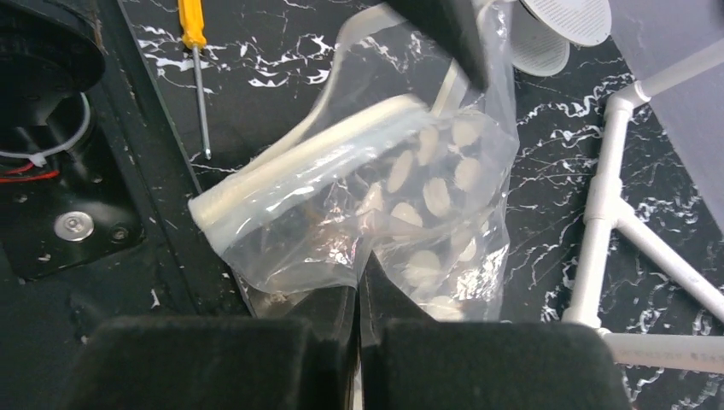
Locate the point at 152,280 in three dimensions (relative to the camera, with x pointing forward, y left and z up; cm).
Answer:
(24.6, 14.1, -4.8)

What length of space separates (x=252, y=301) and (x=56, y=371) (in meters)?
0.114

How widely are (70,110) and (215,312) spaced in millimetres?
157

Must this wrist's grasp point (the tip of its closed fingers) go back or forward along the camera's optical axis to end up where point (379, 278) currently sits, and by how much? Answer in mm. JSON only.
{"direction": "back", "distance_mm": 40}

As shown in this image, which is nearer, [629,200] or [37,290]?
[37,290]

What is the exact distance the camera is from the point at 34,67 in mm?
150

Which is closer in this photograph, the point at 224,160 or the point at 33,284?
the point at 33,284

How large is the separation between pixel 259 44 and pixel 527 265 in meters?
0.340

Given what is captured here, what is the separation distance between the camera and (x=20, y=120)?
17.5cm

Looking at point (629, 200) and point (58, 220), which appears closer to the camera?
point (58, 220)

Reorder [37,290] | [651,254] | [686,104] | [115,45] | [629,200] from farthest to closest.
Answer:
[686,104], [629,200], [651,254], [115,45], [37,290]

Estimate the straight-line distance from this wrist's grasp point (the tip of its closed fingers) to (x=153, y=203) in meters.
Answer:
0.185

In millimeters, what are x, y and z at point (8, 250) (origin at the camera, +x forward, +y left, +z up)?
(215, 208, -25)

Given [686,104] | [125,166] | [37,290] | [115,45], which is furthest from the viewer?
[686,104]

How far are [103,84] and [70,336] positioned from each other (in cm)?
17.6

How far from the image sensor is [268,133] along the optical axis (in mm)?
308

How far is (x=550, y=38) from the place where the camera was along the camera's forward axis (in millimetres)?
523

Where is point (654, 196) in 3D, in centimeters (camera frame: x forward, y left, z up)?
(53.3, -42.5, 1.9)

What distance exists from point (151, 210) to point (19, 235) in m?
0.071

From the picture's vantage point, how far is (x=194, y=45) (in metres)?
0.293

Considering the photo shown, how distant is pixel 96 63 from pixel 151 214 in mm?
118

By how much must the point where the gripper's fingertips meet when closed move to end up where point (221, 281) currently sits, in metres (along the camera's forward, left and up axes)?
(0.115, 0.099, -0.033)

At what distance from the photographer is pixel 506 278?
0.370 meters

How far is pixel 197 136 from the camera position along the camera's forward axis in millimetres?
283

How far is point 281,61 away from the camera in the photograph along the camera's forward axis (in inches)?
13.09

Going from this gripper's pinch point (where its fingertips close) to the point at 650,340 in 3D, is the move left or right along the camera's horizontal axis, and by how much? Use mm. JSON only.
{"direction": "right", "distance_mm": 235}

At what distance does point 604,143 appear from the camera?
488 mm
